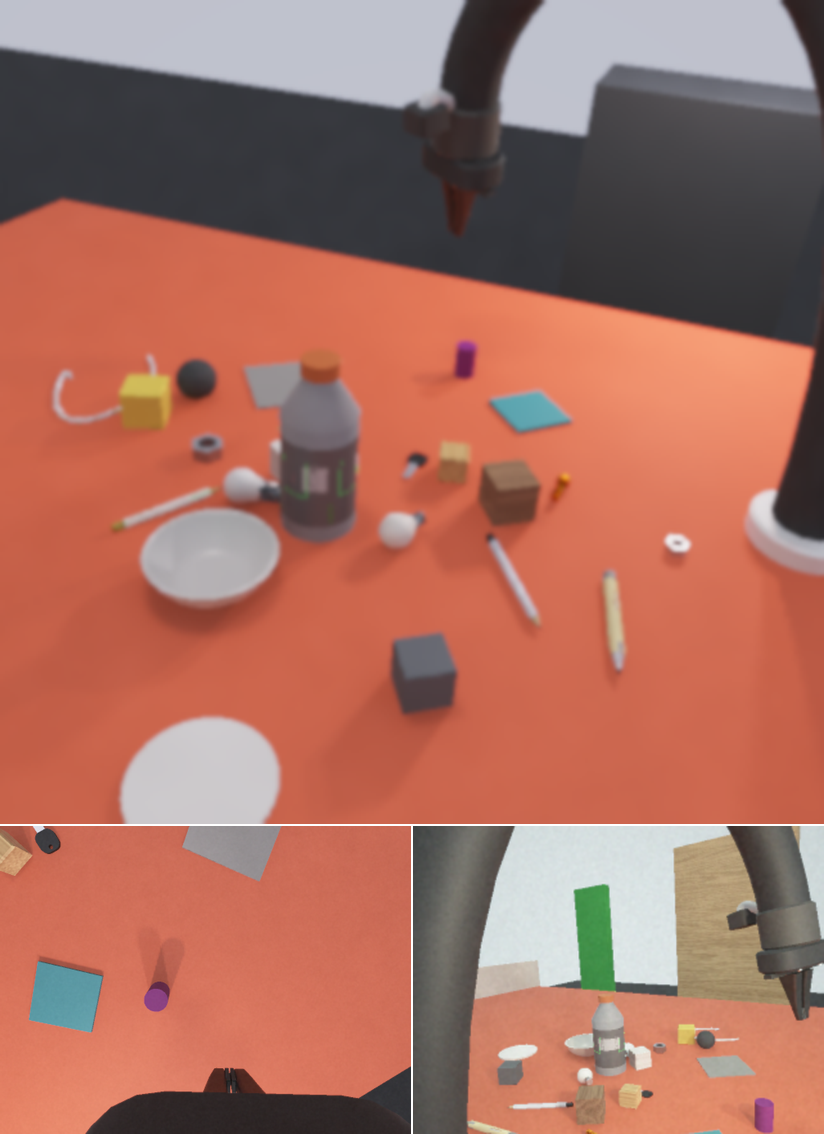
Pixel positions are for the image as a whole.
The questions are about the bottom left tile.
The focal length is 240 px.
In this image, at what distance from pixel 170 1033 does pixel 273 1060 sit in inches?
5.01

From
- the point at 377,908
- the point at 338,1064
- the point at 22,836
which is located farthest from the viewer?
the point at 338,1064

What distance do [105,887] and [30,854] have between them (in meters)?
0.069

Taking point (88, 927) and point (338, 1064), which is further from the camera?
point (338, 1064)

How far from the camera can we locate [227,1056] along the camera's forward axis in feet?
0.925

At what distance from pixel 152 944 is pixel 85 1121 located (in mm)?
221

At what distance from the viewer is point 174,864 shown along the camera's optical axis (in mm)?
239

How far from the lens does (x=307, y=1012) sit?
11.07 inches

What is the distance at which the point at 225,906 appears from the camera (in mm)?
251

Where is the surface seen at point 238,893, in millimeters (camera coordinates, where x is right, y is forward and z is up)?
(34, 250, 90)

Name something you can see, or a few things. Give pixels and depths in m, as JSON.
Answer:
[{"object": "cylinder", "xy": [156, 997], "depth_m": 0.225}, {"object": "tile", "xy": [65, 997], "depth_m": 0.249}, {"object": "key", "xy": [46, 840], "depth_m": 0.223}, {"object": "block", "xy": [11, 854], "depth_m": 0.205}]

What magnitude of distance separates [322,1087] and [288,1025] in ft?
0.320

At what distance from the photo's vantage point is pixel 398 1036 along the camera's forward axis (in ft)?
0.979

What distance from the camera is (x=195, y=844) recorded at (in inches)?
9.27

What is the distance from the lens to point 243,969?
26.5 centimetres

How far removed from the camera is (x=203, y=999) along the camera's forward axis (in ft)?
0.876

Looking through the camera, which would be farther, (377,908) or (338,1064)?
(338,1064)

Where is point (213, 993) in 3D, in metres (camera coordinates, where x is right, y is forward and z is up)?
(0.009, 0.267, -0.016)
